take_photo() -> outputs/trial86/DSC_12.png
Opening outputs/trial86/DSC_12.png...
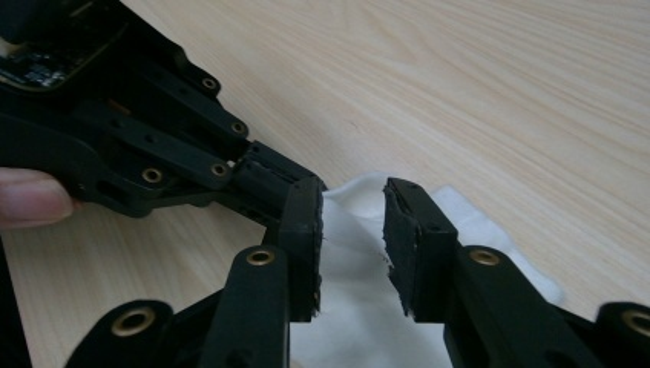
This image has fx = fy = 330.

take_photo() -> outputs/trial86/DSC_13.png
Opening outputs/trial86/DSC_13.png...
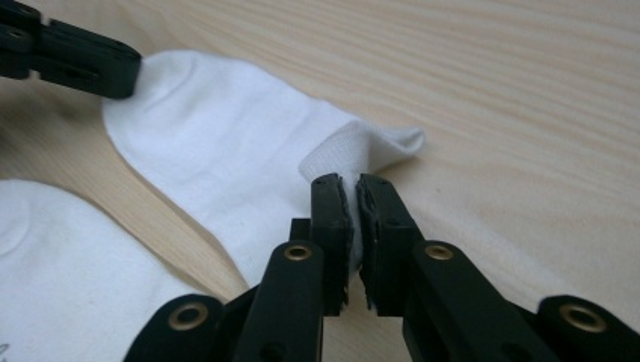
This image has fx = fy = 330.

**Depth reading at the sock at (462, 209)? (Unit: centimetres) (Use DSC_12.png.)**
Roughly 14 cm from the viewpoint.

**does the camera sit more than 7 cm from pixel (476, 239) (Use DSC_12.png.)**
yes

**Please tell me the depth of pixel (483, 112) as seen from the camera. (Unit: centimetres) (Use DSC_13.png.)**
It's about 15 cm away.

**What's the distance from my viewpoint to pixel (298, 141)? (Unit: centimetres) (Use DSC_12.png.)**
The camera is 18 cm from pixel (298, 141).

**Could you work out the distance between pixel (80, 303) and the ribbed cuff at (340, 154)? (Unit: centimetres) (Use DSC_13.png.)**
I get 12 cm.

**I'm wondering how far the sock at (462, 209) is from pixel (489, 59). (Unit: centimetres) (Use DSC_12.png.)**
About 11 cm.

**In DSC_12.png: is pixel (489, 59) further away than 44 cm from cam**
no

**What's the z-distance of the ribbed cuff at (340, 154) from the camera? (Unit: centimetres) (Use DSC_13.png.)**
The depth is 10 cm.

